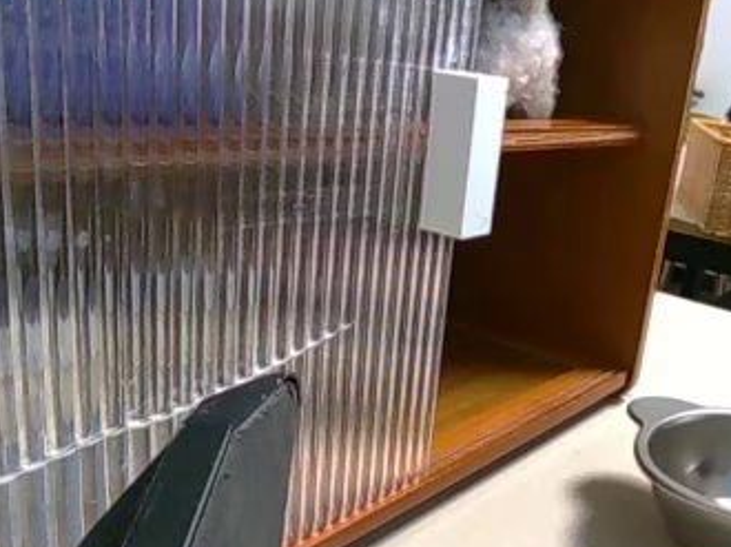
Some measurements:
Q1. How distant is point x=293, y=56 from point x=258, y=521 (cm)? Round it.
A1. 21

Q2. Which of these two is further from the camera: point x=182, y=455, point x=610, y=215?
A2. point x=610, y=215

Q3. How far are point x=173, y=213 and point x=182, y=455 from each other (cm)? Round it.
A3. 19

